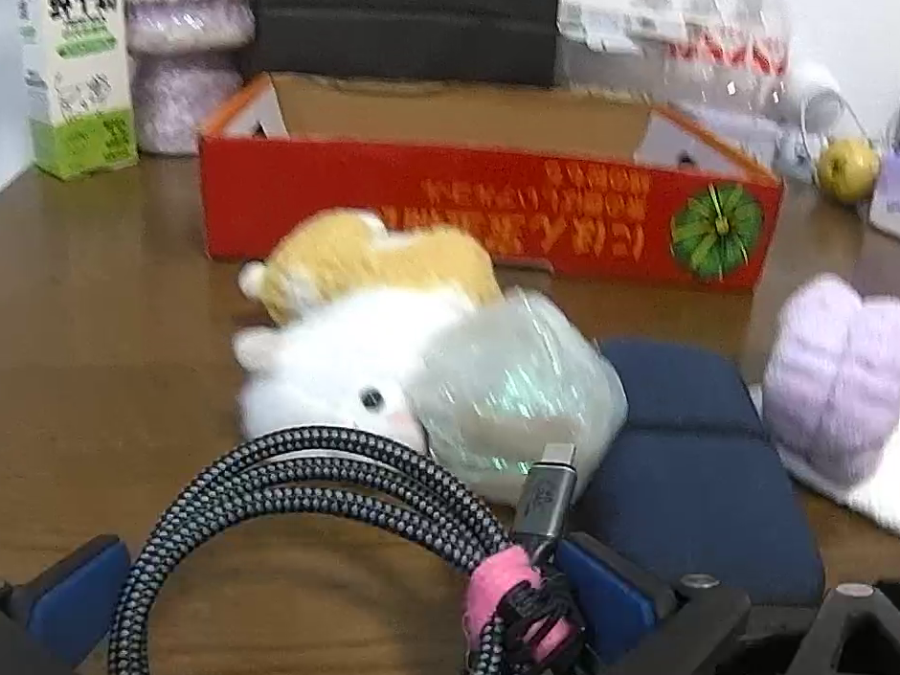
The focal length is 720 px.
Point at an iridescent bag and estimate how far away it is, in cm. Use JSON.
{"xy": [521, 392], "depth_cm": 18.5}
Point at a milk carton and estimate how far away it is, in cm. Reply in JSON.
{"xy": [76, 47], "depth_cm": 49.5}
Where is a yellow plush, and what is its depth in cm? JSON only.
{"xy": [387, 258], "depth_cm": 25.8}
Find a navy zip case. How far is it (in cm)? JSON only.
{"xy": [693, 487], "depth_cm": 18.5}
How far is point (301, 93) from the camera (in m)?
0.545
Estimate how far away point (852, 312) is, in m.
0.222
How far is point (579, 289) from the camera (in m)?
0.365
